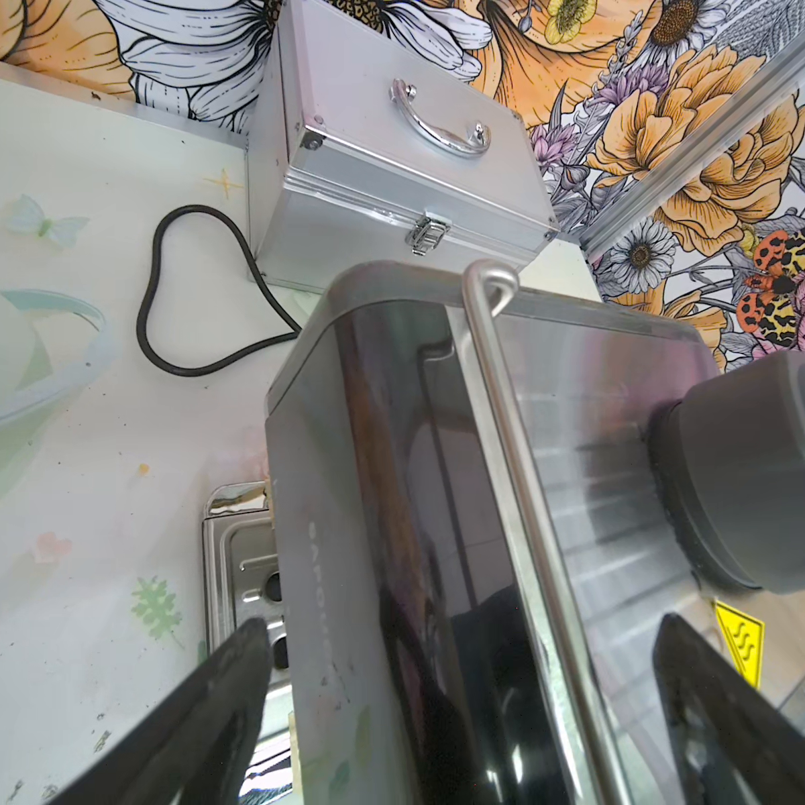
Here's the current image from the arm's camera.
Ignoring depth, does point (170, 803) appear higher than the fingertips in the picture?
No.
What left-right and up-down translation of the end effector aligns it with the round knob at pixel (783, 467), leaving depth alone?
Right by 9.4 cm, up by 0.9 cm.
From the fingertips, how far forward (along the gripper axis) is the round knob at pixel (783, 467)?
4.7 cm.
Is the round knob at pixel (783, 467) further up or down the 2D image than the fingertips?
Up.
